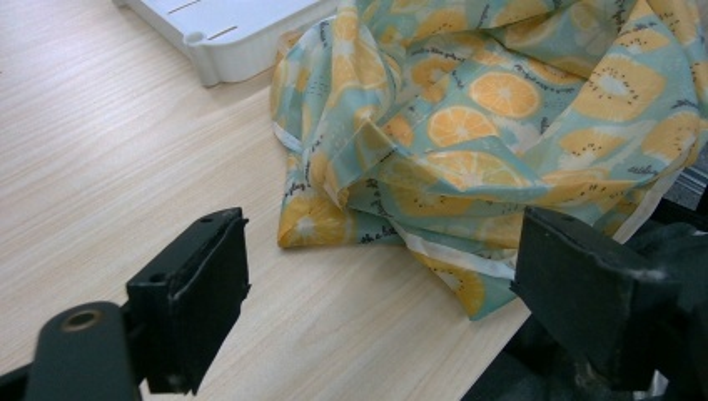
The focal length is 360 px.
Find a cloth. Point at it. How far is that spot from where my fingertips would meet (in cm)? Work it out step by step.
Where the fingertips would meet: pixel (386, 221), depth ≈ 11.2 cm
Cloth: pixel (501, 126), depth ≈ 24.9 cm
Ahead = object depth - fingertip depth = 24.9 - 11.2 = 13.7 cm
Right of the fingertips ≈ 9.3 cm
Down from the fingertips ≈ -5.7 cm
Total distance = √(ahead² + right² + down²) = √(13.7² + 9.3² + (-5.7)²) = 17.5 cm
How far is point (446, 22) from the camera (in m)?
0.274
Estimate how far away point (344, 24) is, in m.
0.147
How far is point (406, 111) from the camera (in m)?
0.256
